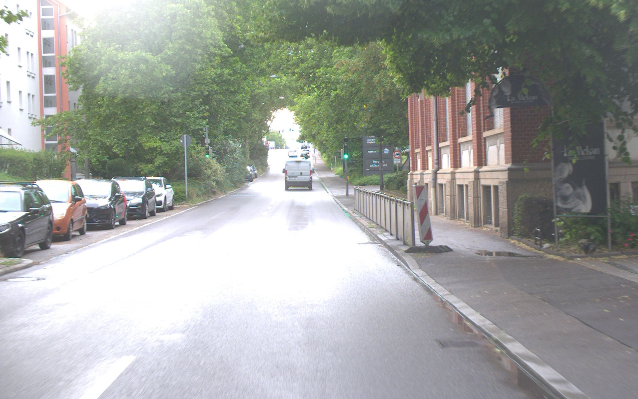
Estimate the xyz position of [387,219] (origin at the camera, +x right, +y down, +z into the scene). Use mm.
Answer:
(1956, 673, 31621)

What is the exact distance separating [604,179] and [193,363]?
1083cm

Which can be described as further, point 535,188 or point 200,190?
point 200,190

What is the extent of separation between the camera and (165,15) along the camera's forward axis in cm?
5455

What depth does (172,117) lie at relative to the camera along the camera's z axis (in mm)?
54810

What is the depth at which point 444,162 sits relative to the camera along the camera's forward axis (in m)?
36.8

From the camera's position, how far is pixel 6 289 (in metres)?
15.8

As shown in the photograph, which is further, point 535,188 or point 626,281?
point 535,188

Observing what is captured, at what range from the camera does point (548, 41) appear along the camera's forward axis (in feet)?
56.6

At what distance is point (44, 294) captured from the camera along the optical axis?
15113 millimetres

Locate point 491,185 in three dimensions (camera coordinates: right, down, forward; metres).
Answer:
(4.18, -0.23, 27.31)

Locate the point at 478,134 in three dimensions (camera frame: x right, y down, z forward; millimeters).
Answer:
(4509, -1675, 31648)

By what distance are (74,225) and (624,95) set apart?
46.8 feet

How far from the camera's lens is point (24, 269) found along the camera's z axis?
18.7 meters

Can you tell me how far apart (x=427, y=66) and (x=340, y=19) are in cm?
239

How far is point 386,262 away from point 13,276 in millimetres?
6479

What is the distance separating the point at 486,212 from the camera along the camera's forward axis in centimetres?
2757

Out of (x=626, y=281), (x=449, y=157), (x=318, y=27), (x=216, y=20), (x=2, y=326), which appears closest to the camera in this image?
(x=2, y=326)

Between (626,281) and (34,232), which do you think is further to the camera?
(34,232)

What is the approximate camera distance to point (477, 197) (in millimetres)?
30098

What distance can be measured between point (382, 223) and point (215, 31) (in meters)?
22.5

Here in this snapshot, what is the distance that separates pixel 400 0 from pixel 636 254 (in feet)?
17.9

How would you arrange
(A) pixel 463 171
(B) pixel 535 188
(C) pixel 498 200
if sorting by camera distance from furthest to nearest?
(A) pixel 463 171 → (C) pixel 498 200 → (B) pixel 535 188
